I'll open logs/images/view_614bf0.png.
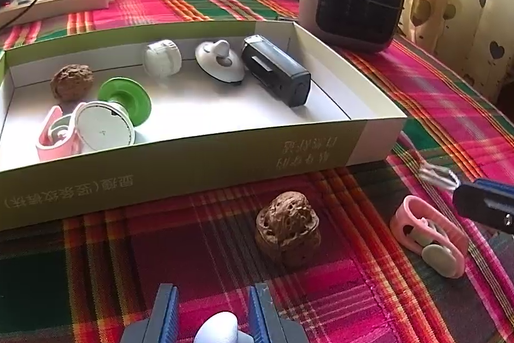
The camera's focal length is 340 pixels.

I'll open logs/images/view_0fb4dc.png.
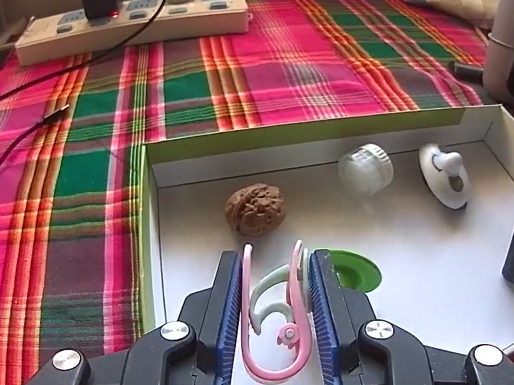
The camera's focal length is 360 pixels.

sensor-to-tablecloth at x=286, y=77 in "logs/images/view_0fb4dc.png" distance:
0.286 m
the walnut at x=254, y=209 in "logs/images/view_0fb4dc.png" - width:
0.030 m
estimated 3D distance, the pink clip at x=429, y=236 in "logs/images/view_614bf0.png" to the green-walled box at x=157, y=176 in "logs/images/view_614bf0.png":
0.134 m
